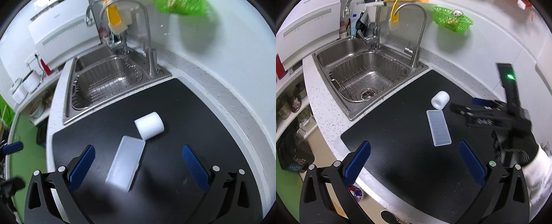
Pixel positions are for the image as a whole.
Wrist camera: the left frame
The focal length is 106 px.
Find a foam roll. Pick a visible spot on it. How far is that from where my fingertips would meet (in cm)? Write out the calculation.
Where the fingertips would meet: at (140, 146), depth ≈ 12.9 cm
Foam roll: at (149, 125), depth ≈ 19.1 cm
Ahead = object depth - fingertip depth = 19.1 - 12.9 = 6.2 cm
Right of the fingertips ≈ 1.8 cm
Down from the fingertips ≈ -2.1 cm
Total distance = sqrt(ahead^2 + right^2 + down^2) = sqrt(6.2^2 + 1.8^2 + (-2.1)^2) = 6.8 cm
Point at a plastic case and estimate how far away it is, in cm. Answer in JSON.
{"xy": [126, 162], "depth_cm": 18.8}
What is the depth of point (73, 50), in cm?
65.3
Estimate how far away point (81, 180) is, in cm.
6.8
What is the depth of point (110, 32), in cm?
75.7
